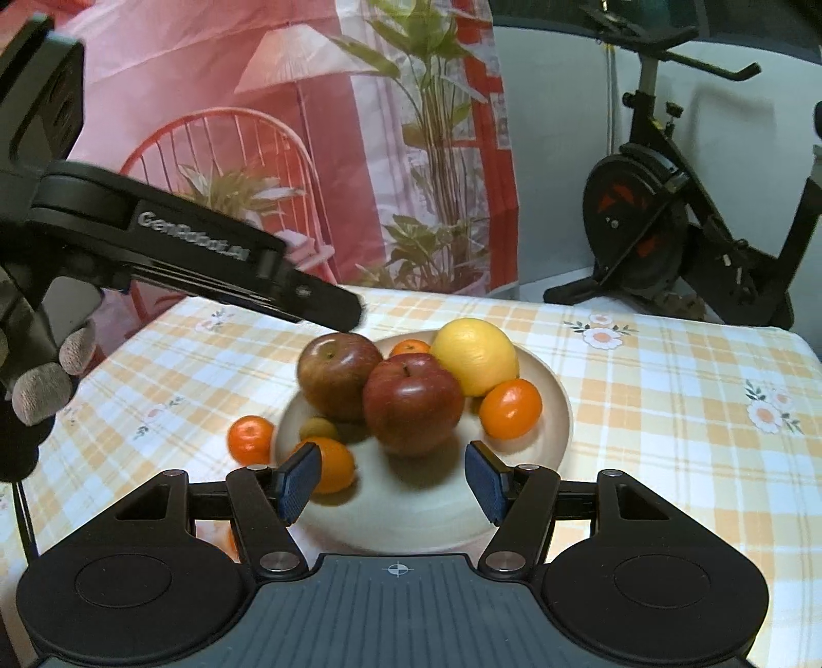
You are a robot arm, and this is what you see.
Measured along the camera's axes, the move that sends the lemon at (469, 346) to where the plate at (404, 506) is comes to 44 millimetres left, 95 millimetres down and 34 millimetres back.
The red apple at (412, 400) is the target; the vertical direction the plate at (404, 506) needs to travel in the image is up.
